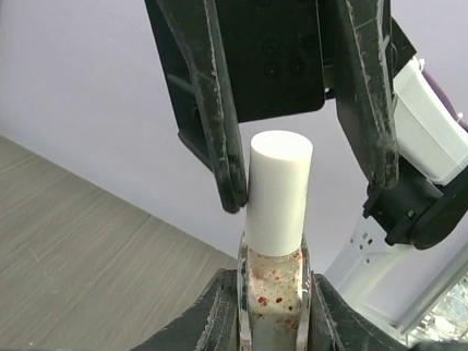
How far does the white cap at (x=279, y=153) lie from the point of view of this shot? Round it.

The camera is 4 in from the white cap at (x=279, y=153).

